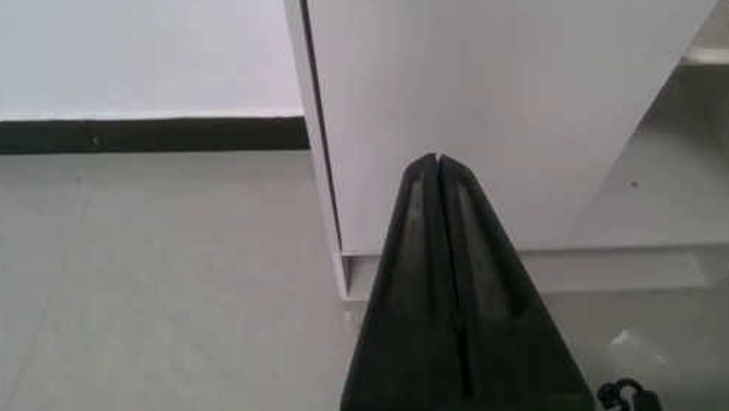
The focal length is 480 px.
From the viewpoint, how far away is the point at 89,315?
27.13 inches

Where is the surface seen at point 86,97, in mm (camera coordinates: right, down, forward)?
(-424, -166, 746)

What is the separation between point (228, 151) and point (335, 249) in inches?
14.76

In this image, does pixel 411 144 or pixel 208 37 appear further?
pixel 208 37

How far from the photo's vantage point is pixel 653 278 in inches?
26.58

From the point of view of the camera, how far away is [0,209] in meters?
0.783

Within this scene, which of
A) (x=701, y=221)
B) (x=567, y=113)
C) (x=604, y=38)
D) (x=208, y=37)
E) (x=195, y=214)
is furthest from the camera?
(x=195, y=214)

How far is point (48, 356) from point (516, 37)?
27.70 inches

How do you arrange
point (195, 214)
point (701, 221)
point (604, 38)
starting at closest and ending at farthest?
point (604, 38) < point (701, 221) < point (195, 214)

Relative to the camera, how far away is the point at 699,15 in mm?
295

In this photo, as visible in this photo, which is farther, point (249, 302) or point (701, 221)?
point (249, 302)

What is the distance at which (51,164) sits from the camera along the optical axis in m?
0.824

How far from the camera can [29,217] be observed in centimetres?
77.5

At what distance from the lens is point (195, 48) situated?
0.675 metres

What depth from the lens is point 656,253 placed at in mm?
687

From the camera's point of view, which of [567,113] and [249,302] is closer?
[567,113]

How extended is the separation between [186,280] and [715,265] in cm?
77.4

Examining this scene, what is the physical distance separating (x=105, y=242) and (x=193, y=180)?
15.6 cm

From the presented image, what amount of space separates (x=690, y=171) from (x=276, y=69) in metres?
0.586

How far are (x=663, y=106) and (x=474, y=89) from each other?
0.458 metres

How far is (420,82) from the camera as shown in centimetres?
34.4

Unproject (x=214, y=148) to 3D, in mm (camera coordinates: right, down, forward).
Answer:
(-255, -97, 819)

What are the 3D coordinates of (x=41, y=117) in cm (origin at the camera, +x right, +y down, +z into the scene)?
(-51.3, -14.0, 78.0)
